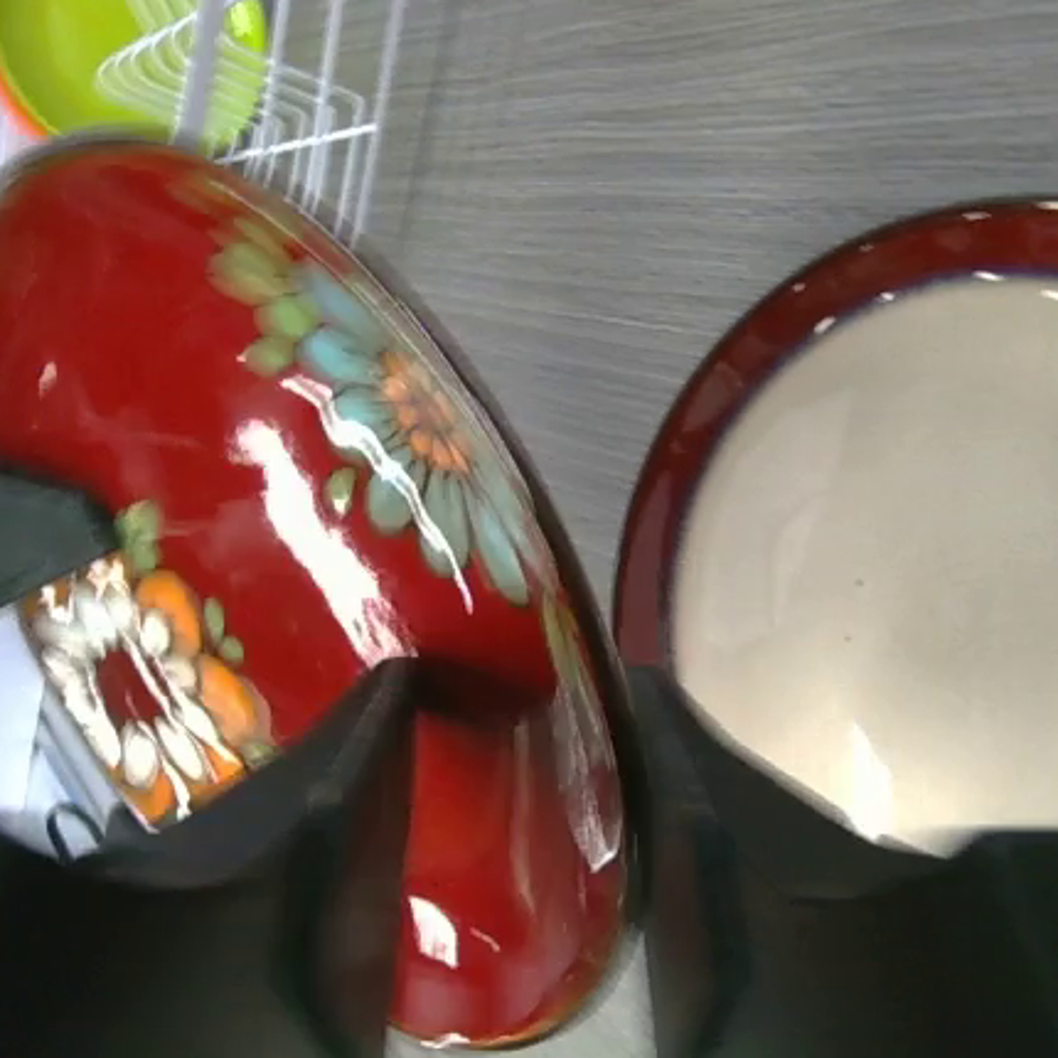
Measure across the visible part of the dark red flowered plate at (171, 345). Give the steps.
True size ≈ 15.9 cm
Edge pixels: (60, 146), (527, 1037)
Size in the image = sqrt((527 - 60)^2 + (1037 - 146)^2) = 1006 px
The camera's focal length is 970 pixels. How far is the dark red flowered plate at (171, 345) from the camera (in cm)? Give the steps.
Distance = focal length * true size / size in the image = 970 * 15.9 / 1006 = 15.3 cm
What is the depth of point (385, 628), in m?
0.147
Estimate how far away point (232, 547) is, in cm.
16.8
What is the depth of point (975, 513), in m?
0.239
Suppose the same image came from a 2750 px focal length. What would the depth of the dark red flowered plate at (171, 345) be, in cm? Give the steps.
Distance = focal length * true size / size in the image = 2750 * 15.9 / 1006 = 43.5 cm
